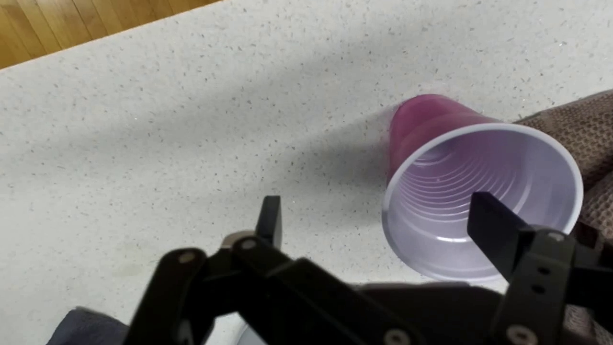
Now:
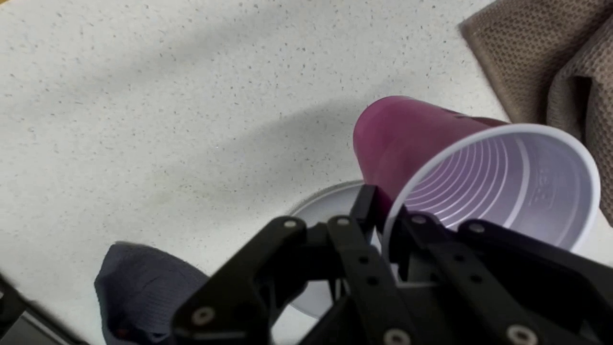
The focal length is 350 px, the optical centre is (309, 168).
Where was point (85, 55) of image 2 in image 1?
[74, 125]
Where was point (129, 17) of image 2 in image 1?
[121, 96]
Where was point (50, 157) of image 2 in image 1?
[24, 214]
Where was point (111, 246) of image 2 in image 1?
[70, 311]
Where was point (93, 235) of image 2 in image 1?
[55, 296]
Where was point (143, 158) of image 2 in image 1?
[117, 228]
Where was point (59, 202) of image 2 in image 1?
[25, 259]
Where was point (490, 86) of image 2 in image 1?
hidden
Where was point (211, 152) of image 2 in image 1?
[187, 232]
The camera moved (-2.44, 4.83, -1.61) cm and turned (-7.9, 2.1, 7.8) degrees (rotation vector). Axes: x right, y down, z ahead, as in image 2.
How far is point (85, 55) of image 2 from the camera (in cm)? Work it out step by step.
Match in image 1: (74, 125)
Lens distortion: small
Without the rotation = (74, 125) rotated by (7.9, -2.1, -7.8) degrees = (42, 108)
Disparity in y = 108 - 55 = 53 px
Pixels from centre = 108 - 168 = -60 px
Depth = (focal length * move down - pixels from centre * move ahead) / disparity = (350 * 4.83 - (-60) * (-1.61)) / 53 = (1690.5 - 96.6) / 53 = 1593.9 / 53 = 30.1 cm
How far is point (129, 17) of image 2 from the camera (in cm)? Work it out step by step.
Match in image 1: (121, 96)
Lens distortion: small
Without the rotation = (121, 96) rotated by (7.9, -2.1, -7.8) degrees = (85, 71)
Disparity in y = 71 - 17 = 54 px
Pixels from centre = 71 - 168 = -97 px
Depth = (focal length * move down - pixels from centre * move ahead) / disparity = (350 * 4.83 - (-97) * (-1.61)) / 54 = (1690.5 - 156.17) / 54 = 1534.33 / 54 = 28.4 cm
